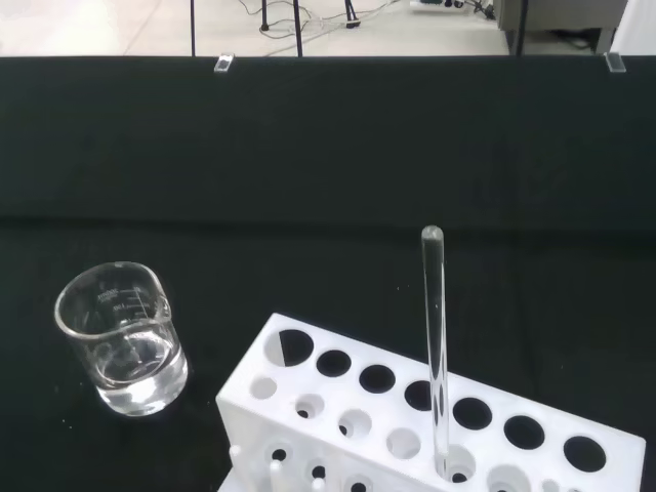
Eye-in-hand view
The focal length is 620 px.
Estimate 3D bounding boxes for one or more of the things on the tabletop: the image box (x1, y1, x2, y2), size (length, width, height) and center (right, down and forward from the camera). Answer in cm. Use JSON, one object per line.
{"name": "glass beaker", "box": [54, 261, 188, 416], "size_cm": [6.6, 6.5, 9.6], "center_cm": [-14.2, 6.9, 44.9]}

